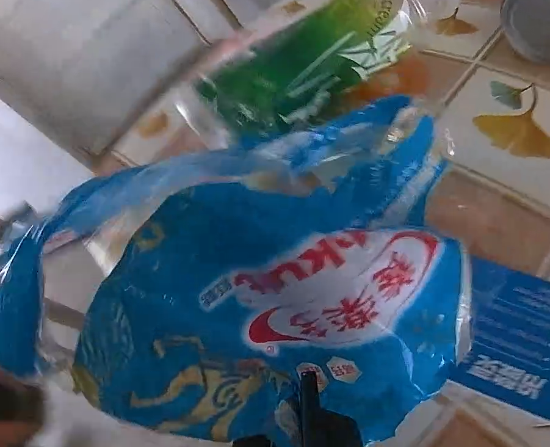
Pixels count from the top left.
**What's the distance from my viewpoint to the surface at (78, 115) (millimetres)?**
The camera sees the surface at (78, 115) at a depth of 1544 mm.

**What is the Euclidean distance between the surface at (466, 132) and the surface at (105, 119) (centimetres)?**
The distance of the surface at (466, 132) from the surface at (105, 119) is about 177.3 cm.

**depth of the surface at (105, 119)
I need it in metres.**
The surface at (105, 119) lies at roughly 1.641 m from the camera.

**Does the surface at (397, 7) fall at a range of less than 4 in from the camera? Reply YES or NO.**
NO.

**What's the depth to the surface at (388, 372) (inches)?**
The camera sees the surface at (388, 372) at a depth of 4.0 in.

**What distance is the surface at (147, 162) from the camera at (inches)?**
From the lens, the surface at (147, 162) is about 12.8 in away.

